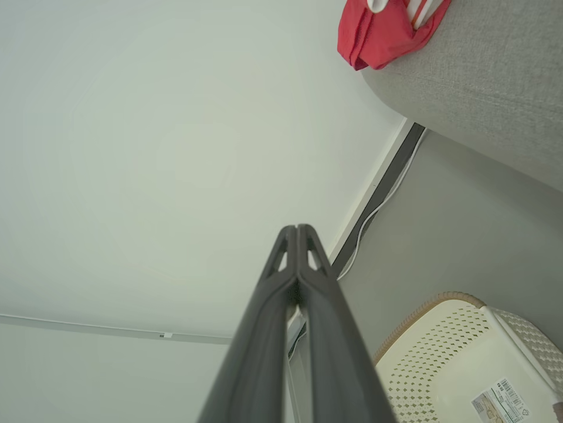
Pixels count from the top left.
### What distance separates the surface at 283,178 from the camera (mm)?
677 millimetres.

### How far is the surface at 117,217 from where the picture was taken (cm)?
65.9 centimetres.

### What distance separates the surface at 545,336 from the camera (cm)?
32.6 centimetres.

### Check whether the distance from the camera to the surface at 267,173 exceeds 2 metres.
No.

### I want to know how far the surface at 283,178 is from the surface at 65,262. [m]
0.568 metres.

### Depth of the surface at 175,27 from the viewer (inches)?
18.7 inches.

